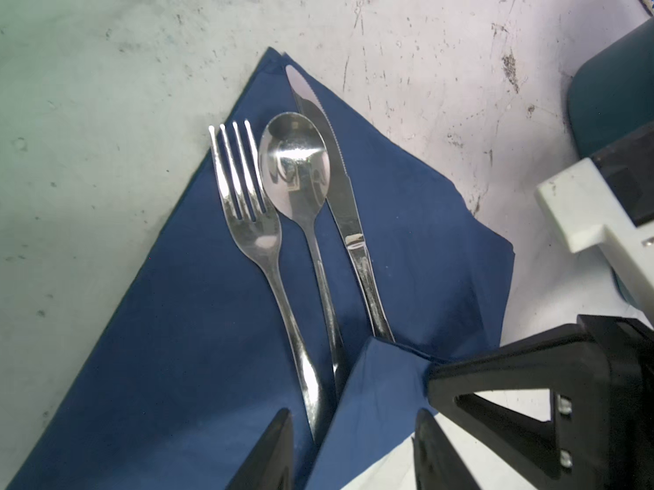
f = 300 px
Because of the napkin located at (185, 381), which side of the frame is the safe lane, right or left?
right
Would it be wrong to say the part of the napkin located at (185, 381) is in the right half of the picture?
yes
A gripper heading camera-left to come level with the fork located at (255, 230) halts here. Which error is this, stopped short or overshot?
stopped short
